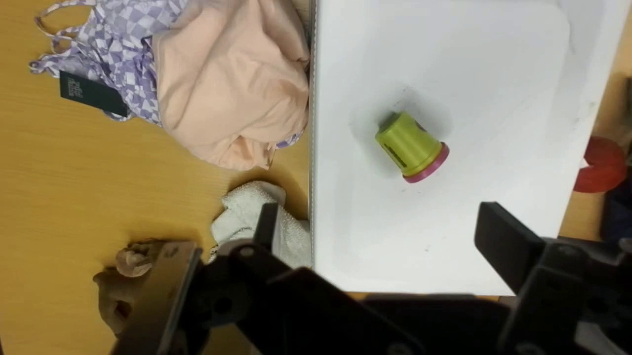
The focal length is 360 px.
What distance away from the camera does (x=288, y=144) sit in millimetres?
495

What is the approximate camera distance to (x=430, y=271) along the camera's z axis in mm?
421

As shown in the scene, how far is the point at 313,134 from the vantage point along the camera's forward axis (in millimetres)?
361

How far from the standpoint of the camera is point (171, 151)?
1.744 feet

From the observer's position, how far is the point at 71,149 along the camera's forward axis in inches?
21.16

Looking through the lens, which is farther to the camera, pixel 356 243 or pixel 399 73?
pixel 356 243

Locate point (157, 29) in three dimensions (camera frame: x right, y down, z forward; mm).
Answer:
(-178, -168, 409)

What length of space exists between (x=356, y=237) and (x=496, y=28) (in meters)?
0.243

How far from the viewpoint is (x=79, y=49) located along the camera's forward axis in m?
0.471

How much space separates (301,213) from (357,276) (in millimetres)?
164

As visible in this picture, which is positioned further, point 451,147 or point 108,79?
point 108,79

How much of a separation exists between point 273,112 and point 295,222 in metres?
0.165

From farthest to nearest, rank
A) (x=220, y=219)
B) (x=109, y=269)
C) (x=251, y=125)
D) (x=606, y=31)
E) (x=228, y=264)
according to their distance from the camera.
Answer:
(x=109, y=269), (x=220, y=219), (x=251, y=125), (x=606, y=31), (x=228, y=264)

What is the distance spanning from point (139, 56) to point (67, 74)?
0.413ft

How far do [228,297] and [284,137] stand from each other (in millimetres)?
362

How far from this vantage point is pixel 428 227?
0.397 m

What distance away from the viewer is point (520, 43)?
319mm

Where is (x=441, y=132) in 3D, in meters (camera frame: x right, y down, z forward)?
(0.123, -0.044, 0.353)

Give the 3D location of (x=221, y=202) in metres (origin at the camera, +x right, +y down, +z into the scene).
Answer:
(-0.145, 0.038, 0.561)

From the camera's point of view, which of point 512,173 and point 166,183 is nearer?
point 512,173

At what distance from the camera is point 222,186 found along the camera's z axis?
55.1cm

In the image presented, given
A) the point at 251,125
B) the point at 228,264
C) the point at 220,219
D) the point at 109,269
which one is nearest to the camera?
the point at 228,264

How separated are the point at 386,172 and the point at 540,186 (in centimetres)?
15.8
